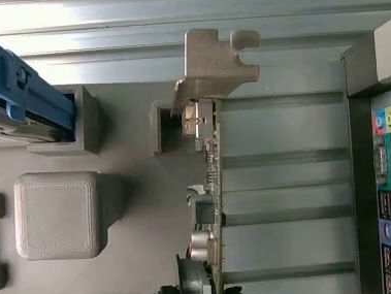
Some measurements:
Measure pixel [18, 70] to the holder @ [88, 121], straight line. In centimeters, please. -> About 9.7 cm.
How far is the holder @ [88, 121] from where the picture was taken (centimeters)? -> About 24.3 cm.
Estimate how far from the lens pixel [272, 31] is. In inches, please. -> About 11.4 in.
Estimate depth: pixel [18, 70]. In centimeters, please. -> About 14.7 cm.
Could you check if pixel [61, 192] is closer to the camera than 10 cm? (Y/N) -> N.
